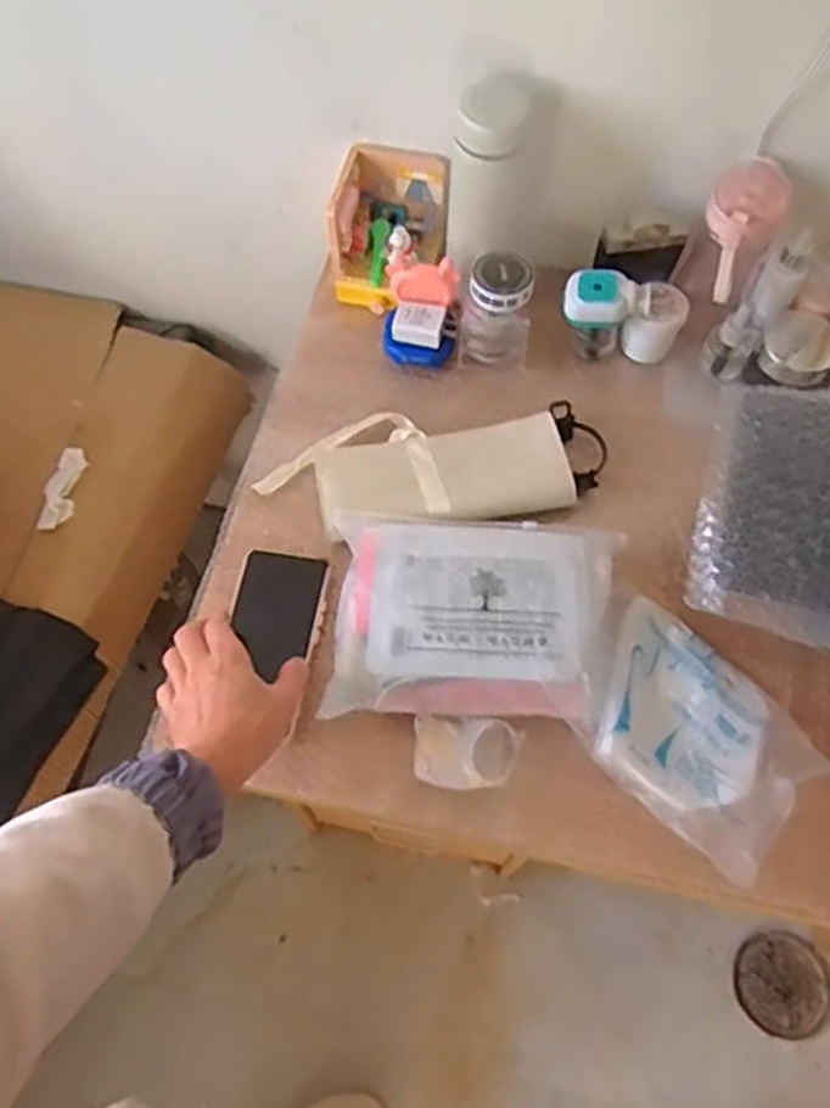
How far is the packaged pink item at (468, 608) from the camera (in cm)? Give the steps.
Edge pixels: (336, 619), (603, 619)
True size ≈ 22.7 cm
Apparent size = 603 - 336 = 267 px
Focal length ≈ 850 px
Distance = focal length * true size / apparent size = 850 * 22.7 / 267 = 72.3 cm
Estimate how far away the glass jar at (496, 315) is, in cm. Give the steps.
Edge pixels: (505, 252), (489, 365)
True size ≈ 11.5 cm
Apparent size = sqrt((505 - 489)^2 + (365 - 252)^2) = 114 px
Distance = focal length * true size / apparent size = 850 * 11.5 / 114 = 85.7 cm
